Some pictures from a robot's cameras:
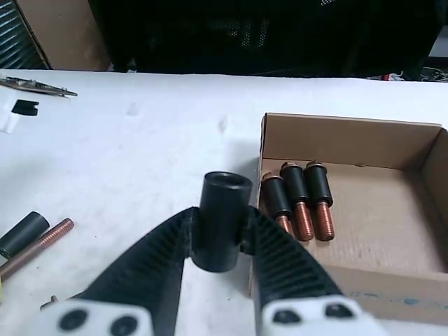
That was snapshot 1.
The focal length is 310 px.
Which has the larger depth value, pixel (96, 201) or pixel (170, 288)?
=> Probably pixel (96, 201).
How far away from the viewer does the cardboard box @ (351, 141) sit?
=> About 0.278 meters from the camera.
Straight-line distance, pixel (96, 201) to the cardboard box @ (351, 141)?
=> I get 0.223 meters.
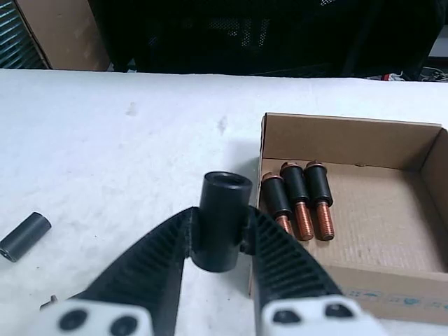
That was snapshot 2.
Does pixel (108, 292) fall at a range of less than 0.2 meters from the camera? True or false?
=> true
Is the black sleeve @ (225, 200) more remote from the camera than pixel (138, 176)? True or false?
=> false
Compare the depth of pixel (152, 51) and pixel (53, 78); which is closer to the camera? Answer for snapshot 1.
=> Pixel (53, 78), it seems.
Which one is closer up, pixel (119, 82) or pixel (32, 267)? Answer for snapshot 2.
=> pixel (32, 267)
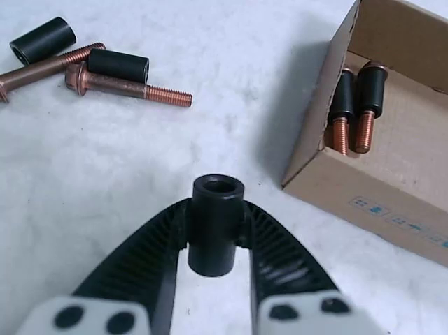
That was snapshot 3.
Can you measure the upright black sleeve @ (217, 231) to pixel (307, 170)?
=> Estimated: 0.062 meters.
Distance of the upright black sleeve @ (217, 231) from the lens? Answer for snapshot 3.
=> It's about 0.119 meters away.
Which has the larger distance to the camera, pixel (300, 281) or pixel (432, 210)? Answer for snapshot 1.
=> That would be pixel (432, 210).
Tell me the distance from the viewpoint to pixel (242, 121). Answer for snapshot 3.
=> That's 0.210 meters.
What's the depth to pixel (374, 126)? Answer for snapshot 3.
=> 0.227 meters.
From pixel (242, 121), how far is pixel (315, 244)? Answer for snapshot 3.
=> About 0.090 meters apart.
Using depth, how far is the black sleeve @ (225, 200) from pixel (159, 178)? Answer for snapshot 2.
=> Around 0.173 meters, point to point.
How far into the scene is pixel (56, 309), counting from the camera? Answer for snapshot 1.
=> Pixel (56, 309) sits about 0.075 meters away.
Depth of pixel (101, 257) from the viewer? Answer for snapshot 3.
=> Around 0.155 meters.
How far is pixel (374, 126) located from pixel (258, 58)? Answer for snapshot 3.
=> Close to 0.100 meters.
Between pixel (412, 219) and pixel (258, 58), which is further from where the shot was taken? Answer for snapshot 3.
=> Pixel (258, 58), I'd say.
